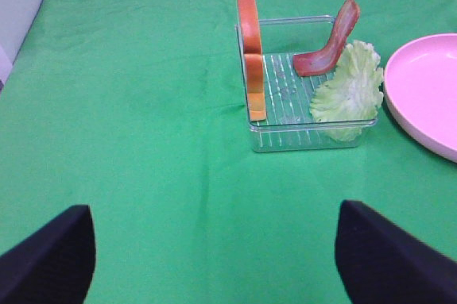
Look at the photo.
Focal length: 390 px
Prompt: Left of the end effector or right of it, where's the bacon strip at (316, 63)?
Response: Right.

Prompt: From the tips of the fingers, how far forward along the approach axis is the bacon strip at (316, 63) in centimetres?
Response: Around 42.4 cm.

